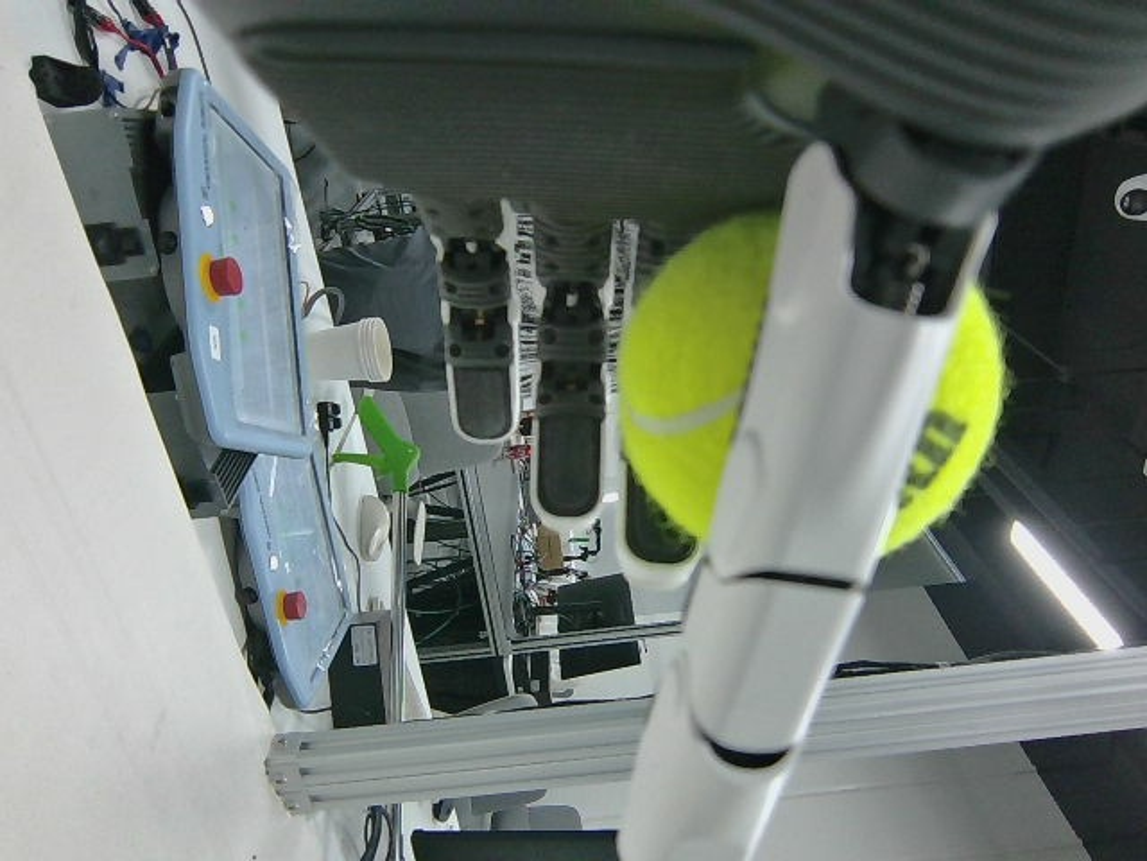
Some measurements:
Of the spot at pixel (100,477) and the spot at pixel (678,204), the spot at pixel (678,204) is higher.
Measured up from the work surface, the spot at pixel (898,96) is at 32.6 centimeters.
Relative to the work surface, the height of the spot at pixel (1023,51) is 33.4 centimeters.
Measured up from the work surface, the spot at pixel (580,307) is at 29.8 centimeters.
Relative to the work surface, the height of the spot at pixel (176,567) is 0.0 centimeters.
